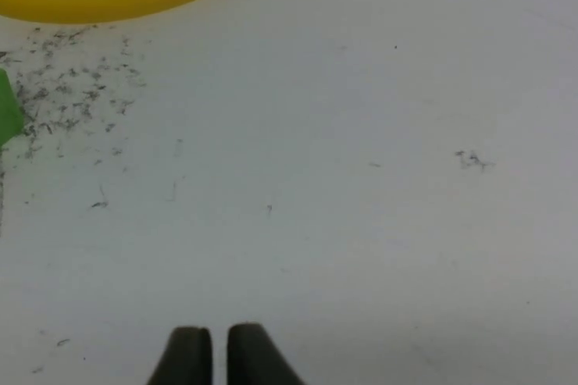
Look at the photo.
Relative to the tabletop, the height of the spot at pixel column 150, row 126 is 0 millimeters.
